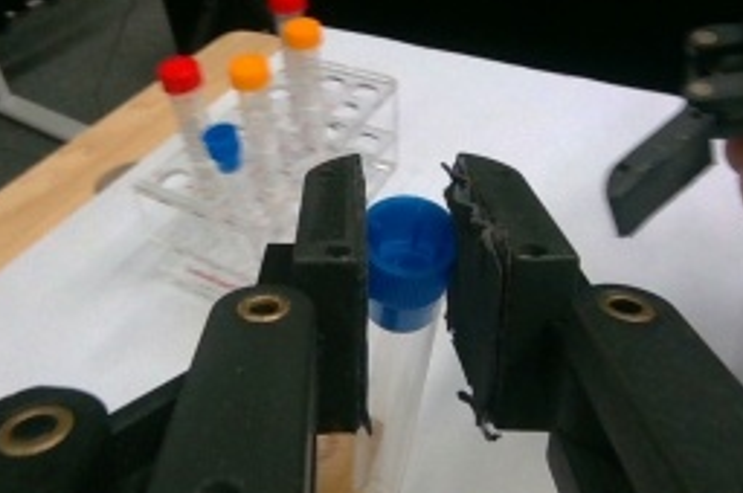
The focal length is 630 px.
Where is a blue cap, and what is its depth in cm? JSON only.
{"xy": [410, 230], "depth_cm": 9.0}
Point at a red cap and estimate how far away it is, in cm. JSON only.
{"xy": [178, 65], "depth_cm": 31.3}
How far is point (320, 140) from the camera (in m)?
0.358
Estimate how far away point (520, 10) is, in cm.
90.8
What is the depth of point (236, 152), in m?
0.287
